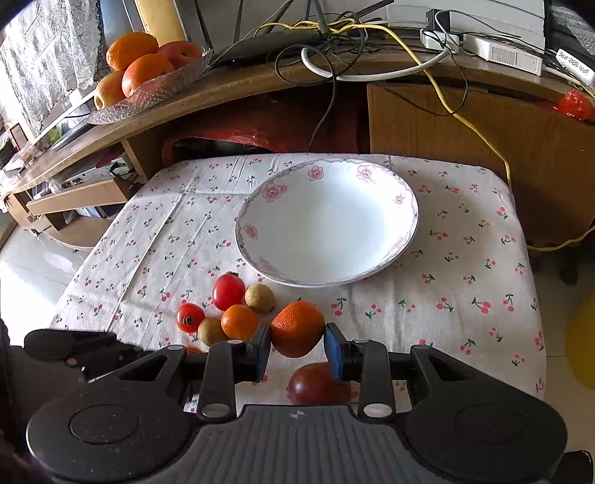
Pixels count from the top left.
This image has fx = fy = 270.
1. Which is further into the scene, the point at (502,245) or the point at (105,342)?
The point at (502,245).
2. Distance from the point at (153,77) to the point at (303,127)?
25.5 cm.
3. The point at (318,223) — depth?
29.7 cm.
4. depth check: the point at (303,127) vs the point at (371,368), which is farther
The point at (303,127).
5. Is the point at (153,77) out past 18 cm from the camera?
Yes.
6. How far away from the viewer does the point at (287,209) sit?
31.5 cm.
7. Say how far the point at (318,223) is from the point at (105,342).
23.9 cm.
8. what is distance between the point at (502,245) and the point at (287,209)
24.3 cm.
